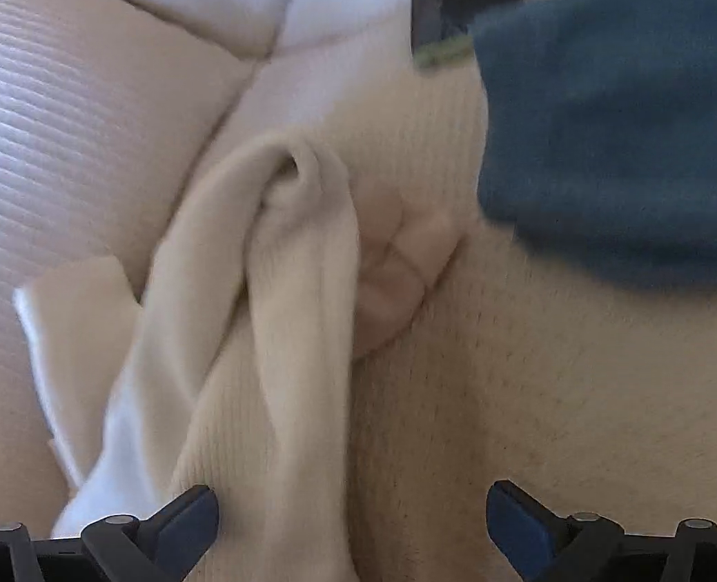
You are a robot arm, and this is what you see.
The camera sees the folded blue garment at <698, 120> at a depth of 13.2 cm.
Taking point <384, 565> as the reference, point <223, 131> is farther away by 20.8 cm.
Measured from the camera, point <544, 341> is 17.2 cm away.
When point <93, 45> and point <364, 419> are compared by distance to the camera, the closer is point <364, 419>.
